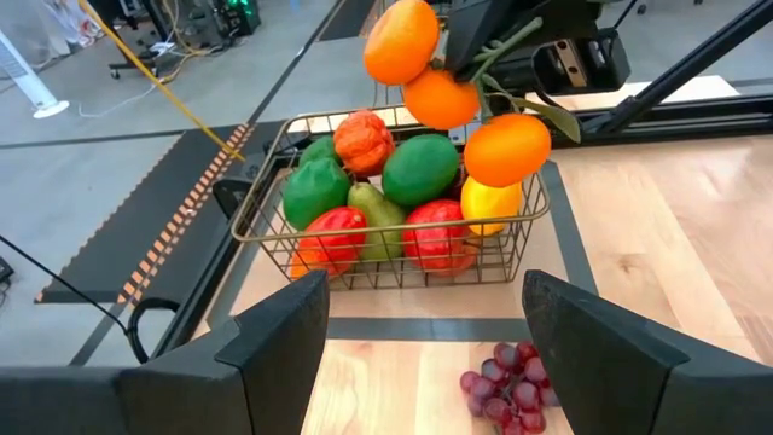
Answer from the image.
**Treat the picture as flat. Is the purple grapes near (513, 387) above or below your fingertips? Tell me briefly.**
In the picture, the purple grapes near (513, 387) is below the fingertips.

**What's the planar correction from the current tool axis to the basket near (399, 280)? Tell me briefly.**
Go 0.1 cm left and 15.2 cm down.

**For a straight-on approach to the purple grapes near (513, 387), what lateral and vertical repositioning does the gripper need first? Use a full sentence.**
You point straight at the purple grapes near (513, 387) after moving 8.6 cm right and 16.9 cm down.

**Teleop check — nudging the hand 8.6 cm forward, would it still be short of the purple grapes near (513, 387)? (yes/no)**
Yes.

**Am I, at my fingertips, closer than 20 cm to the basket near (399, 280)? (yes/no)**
No.

